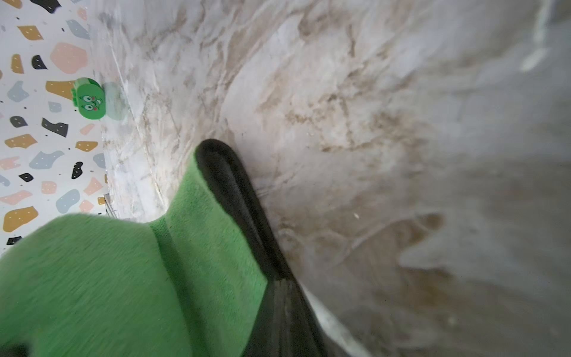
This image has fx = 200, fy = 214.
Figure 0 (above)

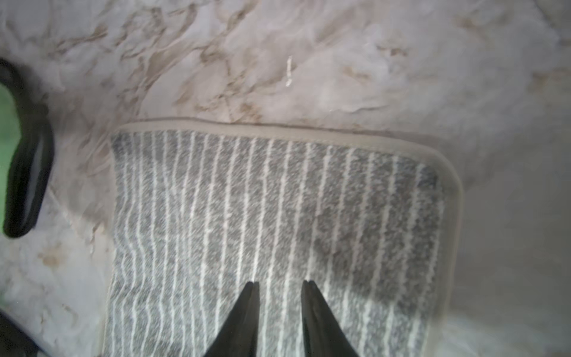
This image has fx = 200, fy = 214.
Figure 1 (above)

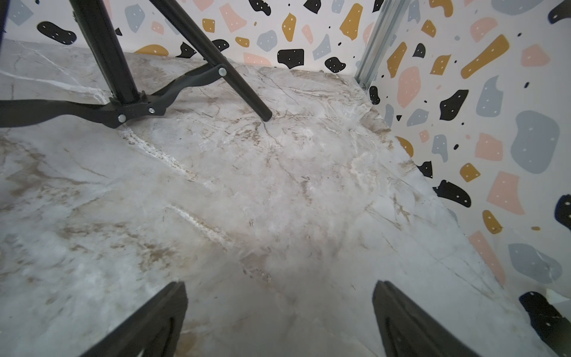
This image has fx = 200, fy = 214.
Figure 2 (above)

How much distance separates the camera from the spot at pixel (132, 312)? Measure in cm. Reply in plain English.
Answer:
The spot at pixel (132, 312) is at a depth of 12.9 cm.
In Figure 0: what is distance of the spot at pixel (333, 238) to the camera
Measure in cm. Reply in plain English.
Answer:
The estimated depth of the spot at pixel (333, 238) from the camera is 8.7 cm.
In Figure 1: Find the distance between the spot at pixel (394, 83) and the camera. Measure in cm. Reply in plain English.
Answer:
The spot at pixel (394, 83) is at a depth of 10.6 cm.
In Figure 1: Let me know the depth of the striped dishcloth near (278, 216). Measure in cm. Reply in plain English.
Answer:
The camera is separated from the striped dishcloth near (278, 216) by 13.3 cm.
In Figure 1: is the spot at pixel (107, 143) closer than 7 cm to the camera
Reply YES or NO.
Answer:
NO
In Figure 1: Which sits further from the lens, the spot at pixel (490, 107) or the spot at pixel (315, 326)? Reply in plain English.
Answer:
Checking the spot at pixel (315, 326) against the spot at pixel (490, 107), the farther from the camera turns out to be the spot at pixel (490, 107).
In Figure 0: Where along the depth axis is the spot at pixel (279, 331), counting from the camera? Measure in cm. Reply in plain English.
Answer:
The spot at pixel (279, 331) appears at a camera distance of 6.5 cm.
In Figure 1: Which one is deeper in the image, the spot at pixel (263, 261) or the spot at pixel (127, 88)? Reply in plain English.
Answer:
Between the spot at pixel (127, 88) and the spot at pixel (263, 261), the greater distance from the camera belongs to the spot at pixel (127, 88).
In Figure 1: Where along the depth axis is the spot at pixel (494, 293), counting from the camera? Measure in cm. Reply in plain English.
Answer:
The spot at pixel (494, 293) lies at roughly 9.7 cm from the camera.
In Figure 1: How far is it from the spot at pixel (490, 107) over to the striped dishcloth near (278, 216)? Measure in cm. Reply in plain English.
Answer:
As the crow flies, the spot at pixel (490, 107) to the striped dishcloth near (278, 216) is 12.0 cm.
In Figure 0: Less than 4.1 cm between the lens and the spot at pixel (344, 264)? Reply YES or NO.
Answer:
NO
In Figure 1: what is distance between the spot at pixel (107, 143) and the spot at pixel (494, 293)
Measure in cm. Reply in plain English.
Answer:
The segment joining the spot at pixel (107, 143) and the spot at pixel (494, 293) has a length of 29.0 cm.
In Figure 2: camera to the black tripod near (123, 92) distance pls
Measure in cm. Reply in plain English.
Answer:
Looking through the camera, the black tripod near (123, 92) is about 20.4 cm away.
